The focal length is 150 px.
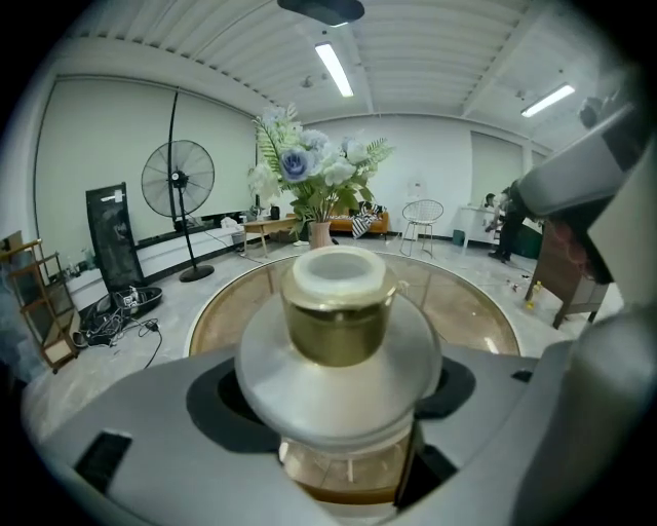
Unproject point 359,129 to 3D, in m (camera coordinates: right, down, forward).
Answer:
(0.649, -2.771, 2.701)

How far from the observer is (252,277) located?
389 mm

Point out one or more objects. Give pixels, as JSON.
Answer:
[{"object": "fan", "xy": [178, 180]}, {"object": "container", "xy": [337, 334]}]

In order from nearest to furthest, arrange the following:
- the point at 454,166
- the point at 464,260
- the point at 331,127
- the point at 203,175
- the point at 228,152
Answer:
the point at 203,175 → the point at 464,260 → the point at 228,152 → the point at 454,166 → the point at 331,127

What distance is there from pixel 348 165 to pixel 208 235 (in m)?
2.441

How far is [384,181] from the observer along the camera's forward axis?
115.43 inches

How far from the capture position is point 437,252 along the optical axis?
2100 mm

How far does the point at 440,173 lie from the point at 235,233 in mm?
3937

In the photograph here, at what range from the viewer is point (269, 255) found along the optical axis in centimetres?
201.4

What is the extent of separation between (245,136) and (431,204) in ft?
12.642

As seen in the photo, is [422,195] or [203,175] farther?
[422,195]

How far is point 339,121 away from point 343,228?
8.052ft

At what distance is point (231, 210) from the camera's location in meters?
2.373

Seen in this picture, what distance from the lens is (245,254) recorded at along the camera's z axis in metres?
2.072

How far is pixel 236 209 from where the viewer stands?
2479 millimetres

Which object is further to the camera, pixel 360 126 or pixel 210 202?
pixel 360 126

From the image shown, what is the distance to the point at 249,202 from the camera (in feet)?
9.001

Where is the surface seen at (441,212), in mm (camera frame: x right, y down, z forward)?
(2303, -990, 2705)
